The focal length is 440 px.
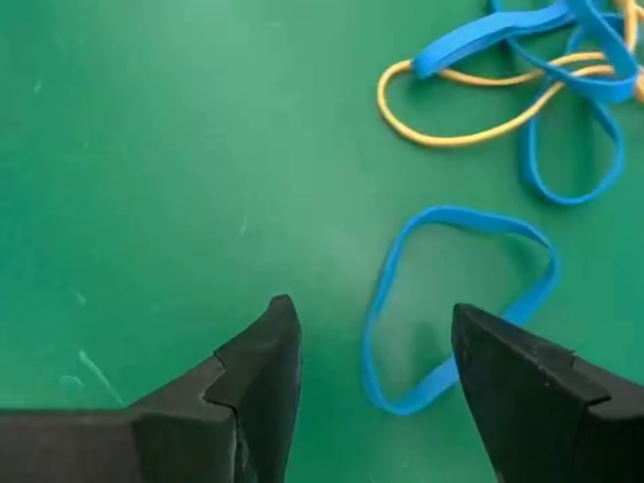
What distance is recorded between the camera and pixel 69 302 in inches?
5.29

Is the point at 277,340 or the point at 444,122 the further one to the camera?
the point at 444,122

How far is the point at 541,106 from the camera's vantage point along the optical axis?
0.452 ft

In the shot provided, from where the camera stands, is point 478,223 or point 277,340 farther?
point 478,223

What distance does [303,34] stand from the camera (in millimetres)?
156

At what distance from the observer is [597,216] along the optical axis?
0.14 meters

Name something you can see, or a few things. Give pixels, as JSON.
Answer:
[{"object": "lone blue rubber band", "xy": [455, 302]}]

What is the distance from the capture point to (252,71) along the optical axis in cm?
15.3

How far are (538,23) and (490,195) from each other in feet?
0.21

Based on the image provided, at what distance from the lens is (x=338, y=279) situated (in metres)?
0.14

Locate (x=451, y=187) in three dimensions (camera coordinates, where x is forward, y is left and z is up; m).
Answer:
(0.142, -0.043, 0.018)

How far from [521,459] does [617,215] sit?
10.2 cm

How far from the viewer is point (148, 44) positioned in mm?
156

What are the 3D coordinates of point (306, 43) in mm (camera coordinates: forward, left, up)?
(155, 5, 70)

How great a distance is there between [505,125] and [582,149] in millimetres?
31

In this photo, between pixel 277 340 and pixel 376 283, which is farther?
pixel 376 283

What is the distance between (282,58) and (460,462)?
142 millimetres

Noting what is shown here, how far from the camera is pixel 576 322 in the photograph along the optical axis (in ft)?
0.43
